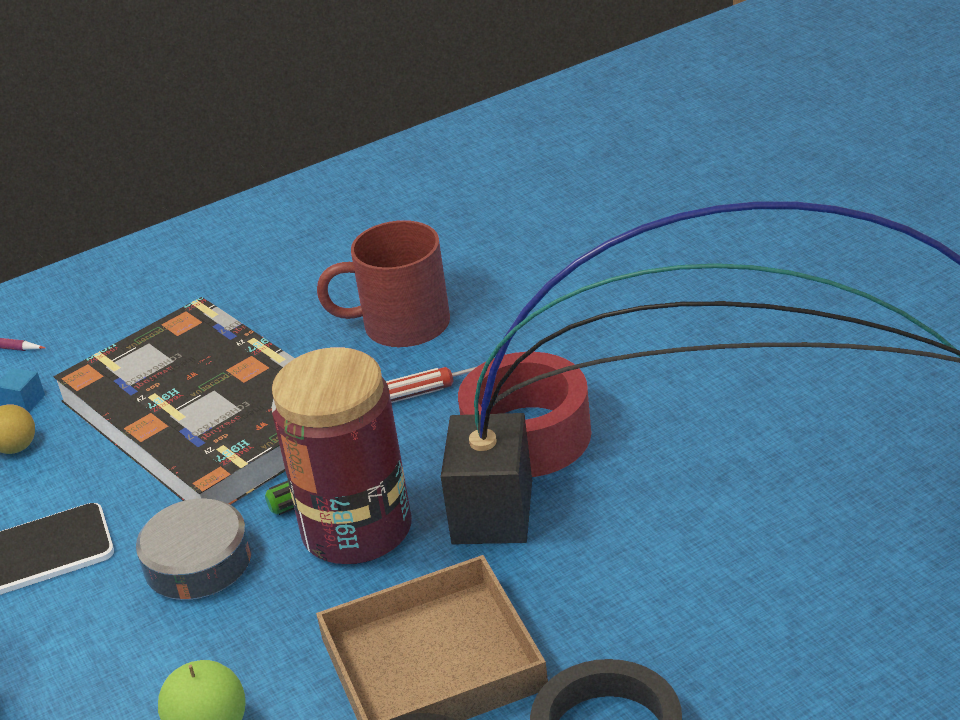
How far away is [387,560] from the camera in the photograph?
1278mm

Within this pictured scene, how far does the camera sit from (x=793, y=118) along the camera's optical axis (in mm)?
1757

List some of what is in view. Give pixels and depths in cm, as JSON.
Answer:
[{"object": "jar", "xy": [341, 455], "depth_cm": 120.7}, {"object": "can", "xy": [193, 549], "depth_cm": 126.0}]

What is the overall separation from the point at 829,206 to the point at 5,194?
7.980 ft

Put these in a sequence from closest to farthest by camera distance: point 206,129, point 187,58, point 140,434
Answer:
point 140,434 < point 206,129 < point 187,58

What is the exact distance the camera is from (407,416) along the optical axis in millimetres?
1419

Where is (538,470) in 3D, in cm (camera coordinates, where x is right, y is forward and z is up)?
(4.7, 133.5, -8.9)

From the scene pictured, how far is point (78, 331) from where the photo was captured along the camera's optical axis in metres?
1.578

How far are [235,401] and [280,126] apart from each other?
203.8 cm

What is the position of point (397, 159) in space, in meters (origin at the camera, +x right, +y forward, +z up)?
(-0.089, 1.778, 0.216)

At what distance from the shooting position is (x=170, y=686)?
112.6 cm

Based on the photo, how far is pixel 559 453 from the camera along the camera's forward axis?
1332mm

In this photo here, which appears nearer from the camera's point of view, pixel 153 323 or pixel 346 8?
pixel 153 323

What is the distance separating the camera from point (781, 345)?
120.2 cm

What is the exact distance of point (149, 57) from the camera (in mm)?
3706

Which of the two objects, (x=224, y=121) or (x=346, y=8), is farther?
(x=346, y=8)

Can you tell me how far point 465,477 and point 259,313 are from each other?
40.8cm

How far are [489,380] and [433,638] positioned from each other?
195mm
